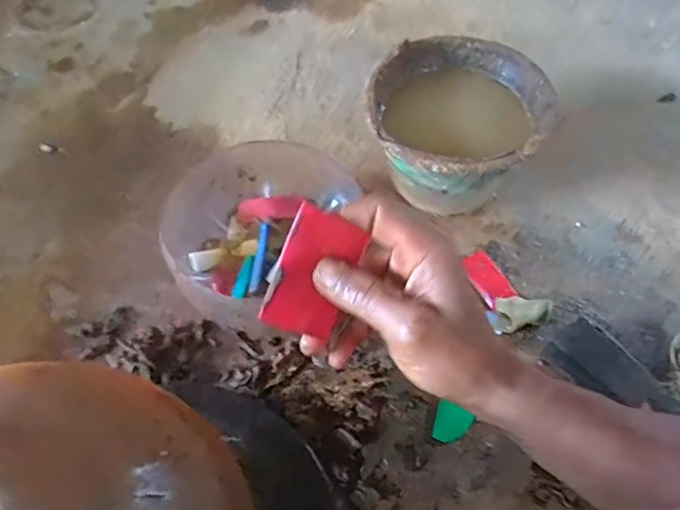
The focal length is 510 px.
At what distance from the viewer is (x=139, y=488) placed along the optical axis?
0.820 ft

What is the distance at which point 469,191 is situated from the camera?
67.3 centimetres

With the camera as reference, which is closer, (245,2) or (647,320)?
(647,320)

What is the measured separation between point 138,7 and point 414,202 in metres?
0.760

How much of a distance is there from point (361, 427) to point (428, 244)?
0.355 m

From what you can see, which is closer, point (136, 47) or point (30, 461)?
point (30, 461)

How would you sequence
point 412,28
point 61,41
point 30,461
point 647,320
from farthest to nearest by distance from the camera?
point 412,28 > point 61,41 > point 647,320 > point 30,461

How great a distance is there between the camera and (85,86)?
93.2 cm

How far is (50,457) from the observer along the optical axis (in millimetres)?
234

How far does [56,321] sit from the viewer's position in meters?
0.691

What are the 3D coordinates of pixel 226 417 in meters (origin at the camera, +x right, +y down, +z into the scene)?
(-0.113, 0.164, 0.524)

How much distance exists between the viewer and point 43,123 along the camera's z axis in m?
0.867

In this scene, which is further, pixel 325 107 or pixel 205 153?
pixel 325 107

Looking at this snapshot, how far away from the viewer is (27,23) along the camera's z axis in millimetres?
1042

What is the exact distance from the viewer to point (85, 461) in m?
0.242

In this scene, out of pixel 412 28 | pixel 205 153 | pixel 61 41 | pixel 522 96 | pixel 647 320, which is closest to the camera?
pixel 647 320

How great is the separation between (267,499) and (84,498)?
28.8cm

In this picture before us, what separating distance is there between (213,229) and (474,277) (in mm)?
371

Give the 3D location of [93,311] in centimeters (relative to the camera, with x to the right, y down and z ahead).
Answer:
(-32.3, 7.4, 70.1)

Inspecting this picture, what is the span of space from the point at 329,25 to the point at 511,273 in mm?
669

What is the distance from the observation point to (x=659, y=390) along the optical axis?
578 mm

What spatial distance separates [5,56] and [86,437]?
39.27 inches

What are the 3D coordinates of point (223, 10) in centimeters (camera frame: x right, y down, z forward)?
(-23.4, -49.7, 105.6)
